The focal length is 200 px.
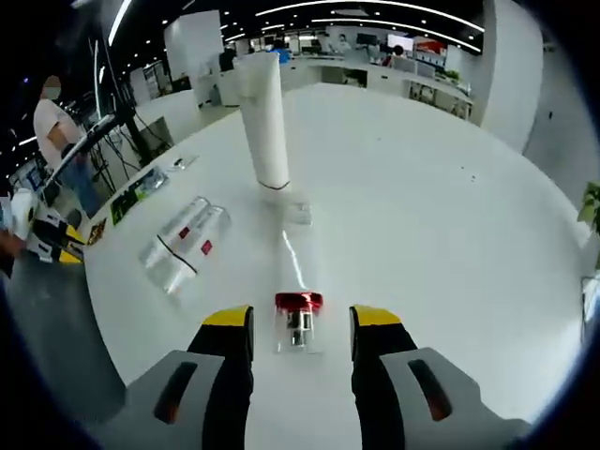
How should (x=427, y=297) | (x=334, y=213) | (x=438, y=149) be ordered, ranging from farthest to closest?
(x=438, y=149) > (x=334, y=213) > (x=427, y=297)

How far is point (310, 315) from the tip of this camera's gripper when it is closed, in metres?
0.021

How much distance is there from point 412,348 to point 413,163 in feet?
1.127

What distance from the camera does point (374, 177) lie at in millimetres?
291

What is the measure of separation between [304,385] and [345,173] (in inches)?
11.12

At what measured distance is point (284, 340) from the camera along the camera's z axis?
150 mm

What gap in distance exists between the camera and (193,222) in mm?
215

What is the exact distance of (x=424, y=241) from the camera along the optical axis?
8.18 inches

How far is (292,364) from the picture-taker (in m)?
0.135

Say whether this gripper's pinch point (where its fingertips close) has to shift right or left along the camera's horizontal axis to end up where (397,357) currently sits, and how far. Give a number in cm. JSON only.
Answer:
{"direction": "right", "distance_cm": 2.5}

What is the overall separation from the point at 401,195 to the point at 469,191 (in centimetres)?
16.1

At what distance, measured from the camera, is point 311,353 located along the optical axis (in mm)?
141

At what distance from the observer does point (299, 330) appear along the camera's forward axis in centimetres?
13.2

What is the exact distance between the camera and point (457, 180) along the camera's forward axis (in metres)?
0.285

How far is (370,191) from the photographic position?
269 millimetres

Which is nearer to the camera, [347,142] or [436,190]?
[436,190]

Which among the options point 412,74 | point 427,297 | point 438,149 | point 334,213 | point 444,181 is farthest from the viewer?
point 412,74

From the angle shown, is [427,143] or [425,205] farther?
[427,143]

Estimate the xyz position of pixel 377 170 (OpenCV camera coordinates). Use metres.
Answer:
(0.125, -0.083, 0.304)

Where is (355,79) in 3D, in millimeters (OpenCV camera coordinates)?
(980, -2564, 2833)

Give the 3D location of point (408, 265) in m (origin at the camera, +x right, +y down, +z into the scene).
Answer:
(0.116, 0.049, 0.190)

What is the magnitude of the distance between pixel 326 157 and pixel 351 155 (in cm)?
4.6

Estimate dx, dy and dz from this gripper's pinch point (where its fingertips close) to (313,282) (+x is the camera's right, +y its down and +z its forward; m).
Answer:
(-0.002, -0.005, 0.028)

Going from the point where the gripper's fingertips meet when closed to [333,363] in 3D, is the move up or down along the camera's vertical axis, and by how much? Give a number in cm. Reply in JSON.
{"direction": "down", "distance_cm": 6.5}

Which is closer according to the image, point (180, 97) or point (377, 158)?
point (377, 158)

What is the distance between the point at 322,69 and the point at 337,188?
2.891 m

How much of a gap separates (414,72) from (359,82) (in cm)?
110.2
